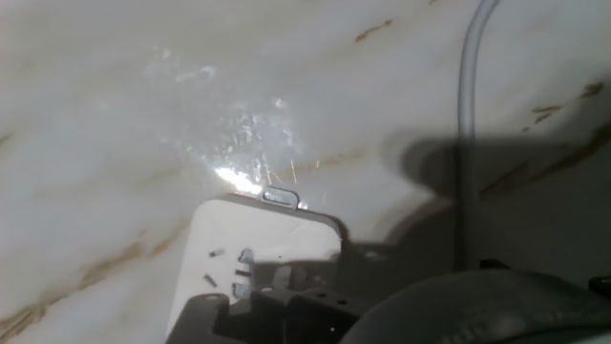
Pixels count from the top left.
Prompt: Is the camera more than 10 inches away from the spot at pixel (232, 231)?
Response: no

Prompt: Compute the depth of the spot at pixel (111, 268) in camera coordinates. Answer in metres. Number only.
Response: 0.239

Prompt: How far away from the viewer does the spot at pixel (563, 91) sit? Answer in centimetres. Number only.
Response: 22.9

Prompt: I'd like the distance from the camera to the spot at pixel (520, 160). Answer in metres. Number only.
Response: 0.230

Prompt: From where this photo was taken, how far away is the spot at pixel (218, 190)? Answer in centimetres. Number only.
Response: 23.6

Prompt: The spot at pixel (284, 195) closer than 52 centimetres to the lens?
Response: yes

